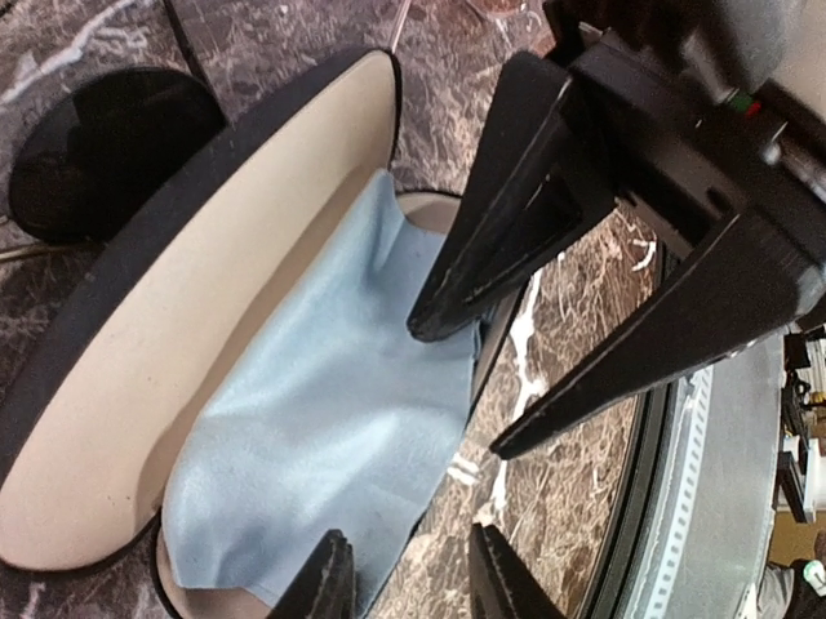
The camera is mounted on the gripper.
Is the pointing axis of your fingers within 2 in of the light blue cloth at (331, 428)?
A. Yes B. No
A
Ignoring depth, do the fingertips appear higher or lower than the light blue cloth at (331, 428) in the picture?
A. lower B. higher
A
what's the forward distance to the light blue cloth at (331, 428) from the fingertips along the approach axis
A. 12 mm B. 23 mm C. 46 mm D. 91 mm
B
